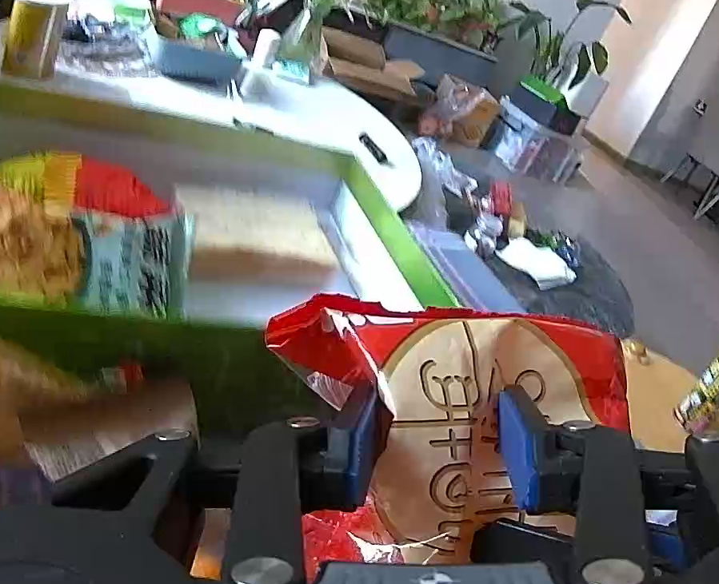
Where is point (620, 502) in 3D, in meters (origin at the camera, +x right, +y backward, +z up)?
(0.034, -0.072, -0.029)

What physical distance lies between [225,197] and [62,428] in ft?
0.721

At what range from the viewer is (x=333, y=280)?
0.375 m

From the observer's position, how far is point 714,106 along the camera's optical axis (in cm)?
364.4

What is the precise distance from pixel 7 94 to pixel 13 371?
8.38 inches

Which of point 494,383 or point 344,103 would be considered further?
point 344,103

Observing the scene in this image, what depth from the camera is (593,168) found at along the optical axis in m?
3.412

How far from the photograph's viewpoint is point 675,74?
3.444 metres

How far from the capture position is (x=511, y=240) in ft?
3.316

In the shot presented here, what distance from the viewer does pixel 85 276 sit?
0.240m

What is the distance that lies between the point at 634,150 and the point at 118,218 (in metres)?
4.232

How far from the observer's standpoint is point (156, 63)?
82.2cm

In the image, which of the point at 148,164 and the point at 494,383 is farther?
the point at 148,164

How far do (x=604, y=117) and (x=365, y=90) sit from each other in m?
2.522

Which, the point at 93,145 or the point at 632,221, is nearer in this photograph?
the point at 93,145

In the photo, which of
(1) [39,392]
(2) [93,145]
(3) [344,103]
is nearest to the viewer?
(1) [39,392]

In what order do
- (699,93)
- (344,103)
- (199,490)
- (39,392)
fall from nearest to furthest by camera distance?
(199,490), (39,392), (344,103), (699,93)

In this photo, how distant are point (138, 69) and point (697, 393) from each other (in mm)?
870

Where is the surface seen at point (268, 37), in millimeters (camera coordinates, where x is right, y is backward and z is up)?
(-177, -1031, 462)

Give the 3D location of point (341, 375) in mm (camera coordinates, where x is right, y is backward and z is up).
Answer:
(-5, -152, -21)

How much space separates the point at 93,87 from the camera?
709 mm

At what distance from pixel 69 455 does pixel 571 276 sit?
93.1 centimetres

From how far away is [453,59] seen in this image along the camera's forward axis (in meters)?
2.526
